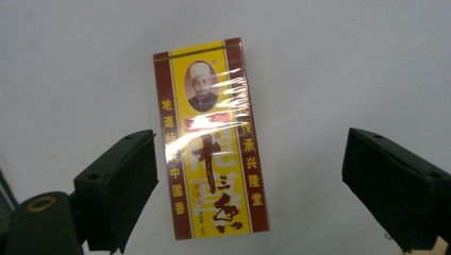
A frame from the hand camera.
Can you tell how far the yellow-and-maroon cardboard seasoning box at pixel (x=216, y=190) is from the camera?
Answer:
Around 5.4in
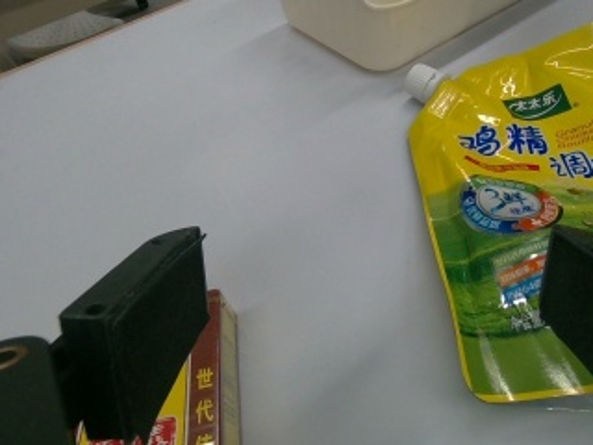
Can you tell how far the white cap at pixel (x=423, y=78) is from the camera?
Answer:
Around 9.3in
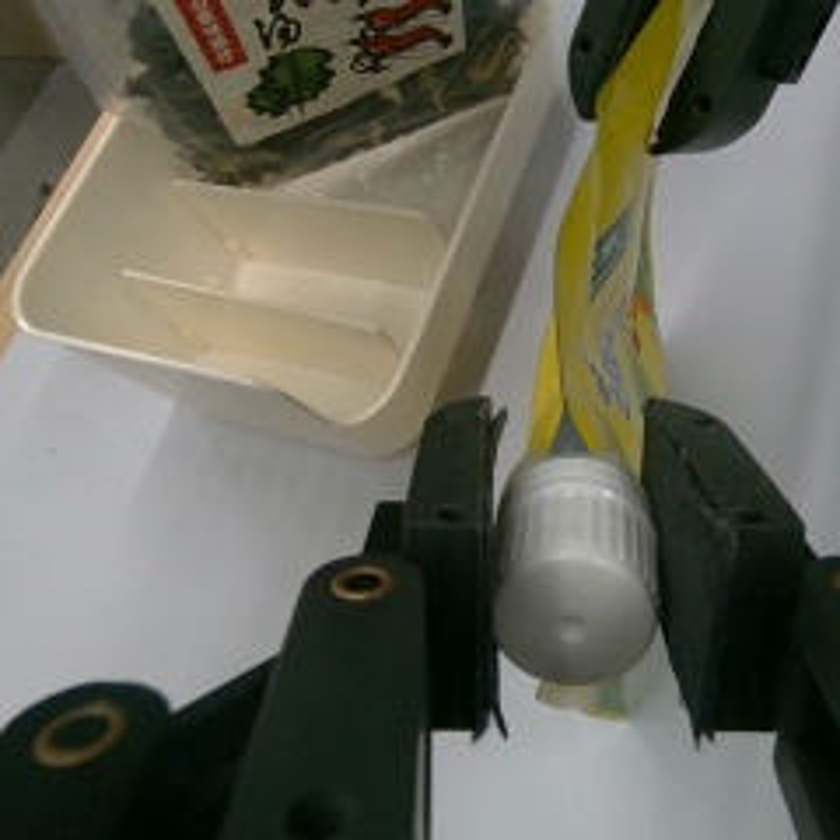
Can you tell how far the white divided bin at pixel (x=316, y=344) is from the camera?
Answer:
Around 11.8in
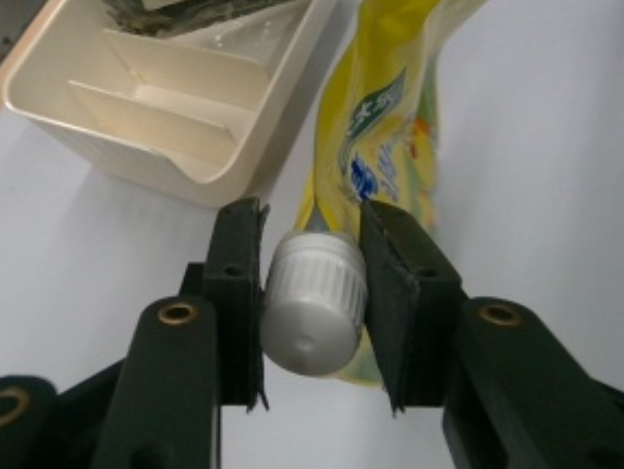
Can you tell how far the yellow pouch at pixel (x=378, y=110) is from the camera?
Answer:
Around 6.0in
